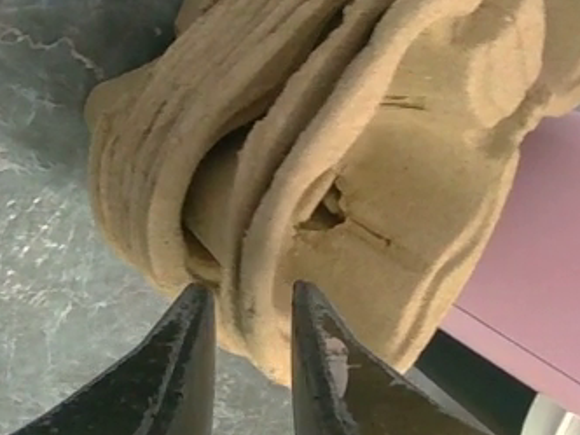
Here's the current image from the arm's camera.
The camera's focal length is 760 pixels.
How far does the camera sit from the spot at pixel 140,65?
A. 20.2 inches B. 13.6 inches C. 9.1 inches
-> C. 9.1 inches
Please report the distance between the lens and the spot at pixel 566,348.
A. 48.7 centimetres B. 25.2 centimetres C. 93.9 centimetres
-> B. 25.2 centimetres
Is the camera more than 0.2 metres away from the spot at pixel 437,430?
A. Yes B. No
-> B. No
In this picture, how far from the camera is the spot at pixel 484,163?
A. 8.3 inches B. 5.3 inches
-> A. 8.3 inches
